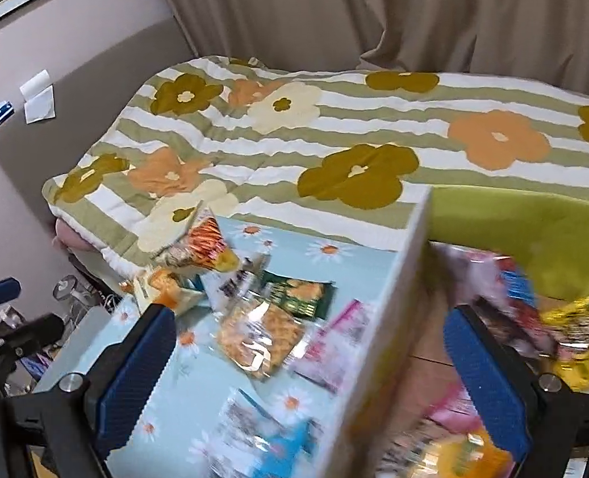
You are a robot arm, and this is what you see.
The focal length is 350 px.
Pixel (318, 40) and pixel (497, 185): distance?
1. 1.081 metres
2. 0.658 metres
1.
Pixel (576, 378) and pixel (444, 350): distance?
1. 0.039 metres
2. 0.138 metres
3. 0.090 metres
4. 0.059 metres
2.
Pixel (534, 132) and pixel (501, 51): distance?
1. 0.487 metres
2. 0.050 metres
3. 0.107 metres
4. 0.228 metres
1.
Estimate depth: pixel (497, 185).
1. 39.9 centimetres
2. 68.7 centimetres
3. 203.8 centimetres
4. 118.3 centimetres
2.
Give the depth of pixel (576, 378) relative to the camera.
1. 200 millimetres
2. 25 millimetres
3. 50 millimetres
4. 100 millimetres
1.
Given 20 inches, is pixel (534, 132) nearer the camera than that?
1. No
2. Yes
1.
